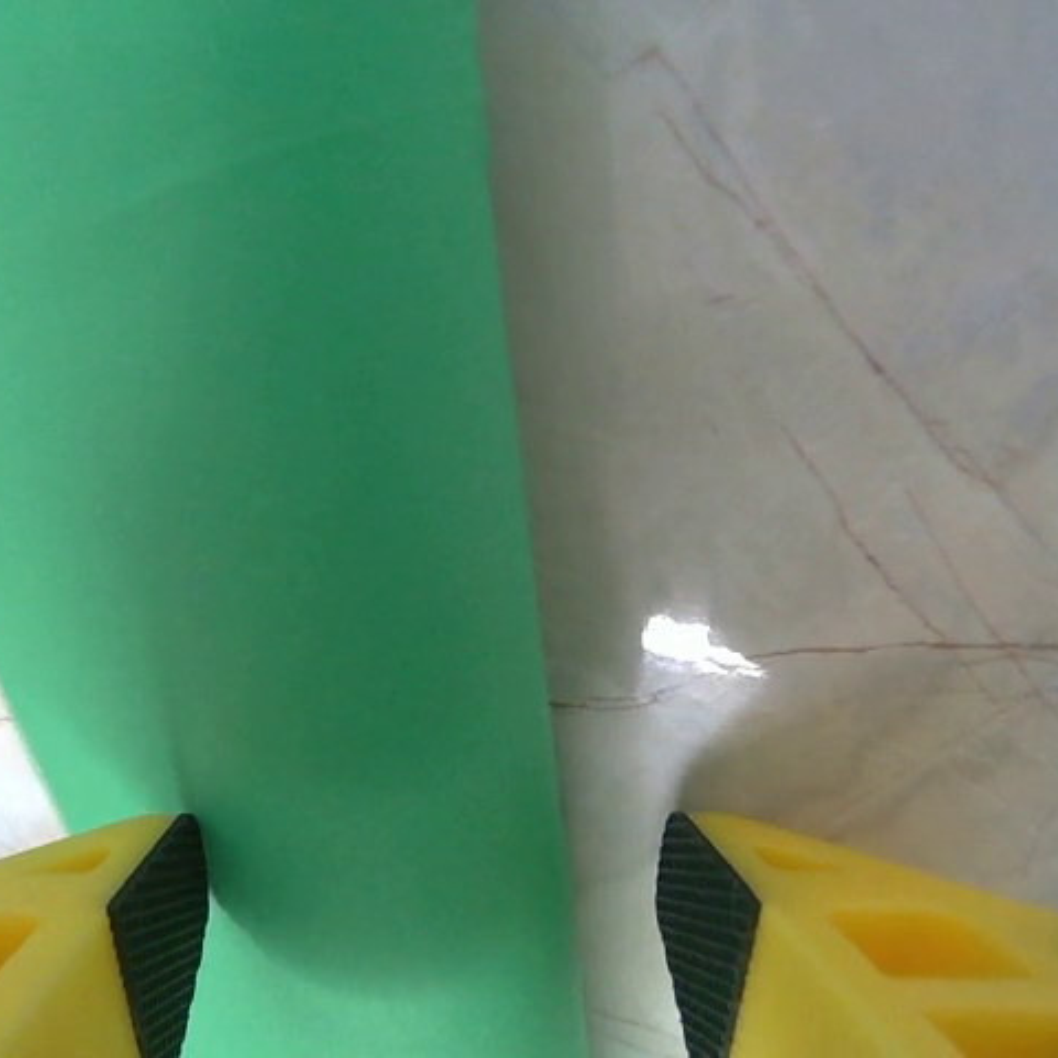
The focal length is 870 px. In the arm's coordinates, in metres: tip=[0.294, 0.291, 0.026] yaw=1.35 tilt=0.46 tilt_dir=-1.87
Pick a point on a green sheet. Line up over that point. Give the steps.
Green sheet: at (155, 265)
Going straight down, the gripper lands at: (465, 805)
Gap right in the image ~ -0.034 m
Gap up in the image ~ 0.059 m
Image right, in the arm's axes = (cos(yaw), sin(yaw)) = (cos(1.35), sin(1.35)) = (0.219, 0.976)
Image up, in the arm's axes = (-sin(yaw), cos(yaw)) = (-0.976, 0.219)
Move = gap right * image right + gap up * image up = -0.034 * (0.219, 0.976) + 0.059 * (-0.976, 0.219) = (-0.065, -0.020) m
Target = tip + move = (0.294, 0.291) + (-0.065, -0.020) = (0.229, 0.271) m
Length of the move = sqrt((-0.065)**2 + (-0.020)**2) = 0.068 m
Lined up already (within 0.02 m)? 0.068 >= 0.02, so no
